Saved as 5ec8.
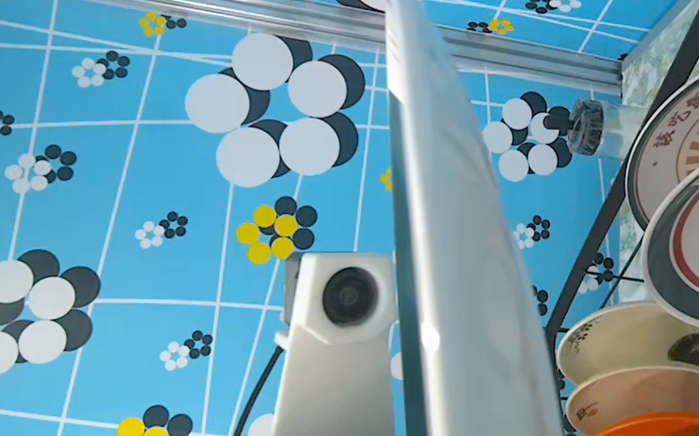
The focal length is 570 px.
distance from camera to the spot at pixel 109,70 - 0.868 m
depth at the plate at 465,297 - 0.078 m
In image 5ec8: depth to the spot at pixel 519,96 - 0.834 m
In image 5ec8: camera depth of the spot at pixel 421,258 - 0.082 m
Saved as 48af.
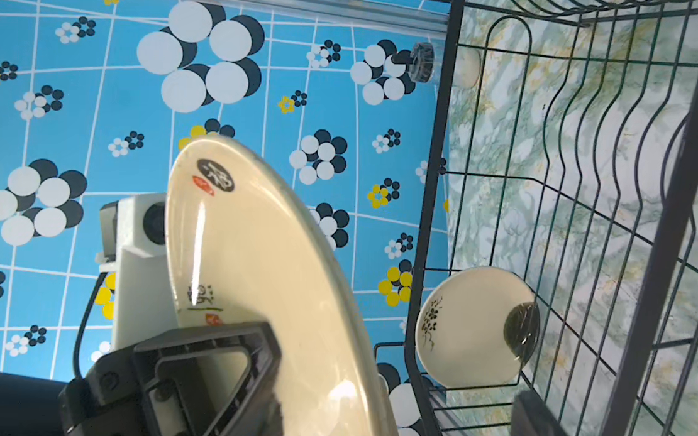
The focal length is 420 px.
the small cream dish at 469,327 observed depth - 0.512 m
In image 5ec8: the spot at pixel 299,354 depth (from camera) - 0.229 m
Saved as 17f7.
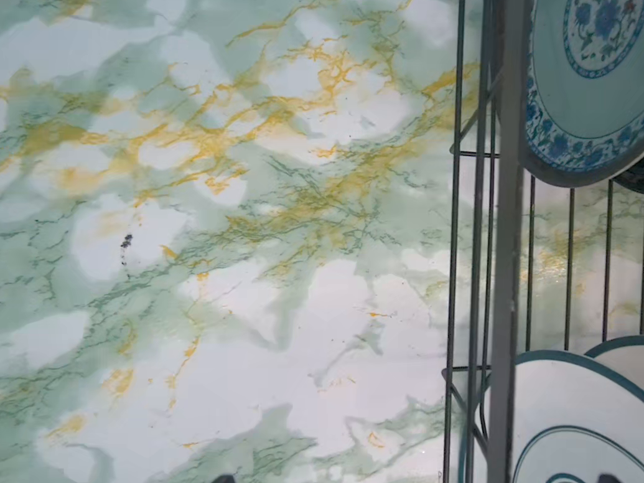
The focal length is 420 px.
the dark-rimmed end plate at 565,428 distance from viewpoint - 0.172 m
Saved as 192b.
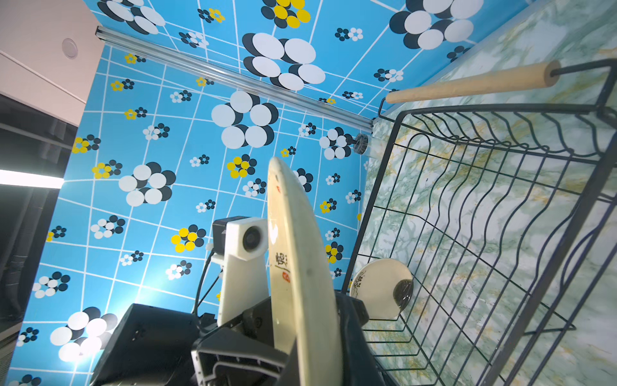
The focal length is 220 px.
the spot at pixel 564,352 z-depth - 0.262 m
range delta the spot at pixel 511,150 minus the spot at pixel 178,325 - 0.151 m
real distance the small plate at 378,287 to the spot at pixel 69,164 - 0.933 m
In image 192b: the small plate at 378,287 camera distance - 0.504 m
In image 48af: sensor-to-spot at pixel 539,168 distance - 0.511 m
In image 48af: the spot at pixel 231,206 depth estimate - 0.180 m
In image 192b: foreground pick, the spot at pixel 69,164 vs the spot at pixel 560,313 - The spot at pixel 560,313
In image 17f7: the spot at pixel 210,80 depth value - 0.261 m
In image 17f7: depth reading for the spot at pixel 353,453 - 0.250 m
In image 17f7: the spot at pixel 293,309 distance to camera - 0.255 m
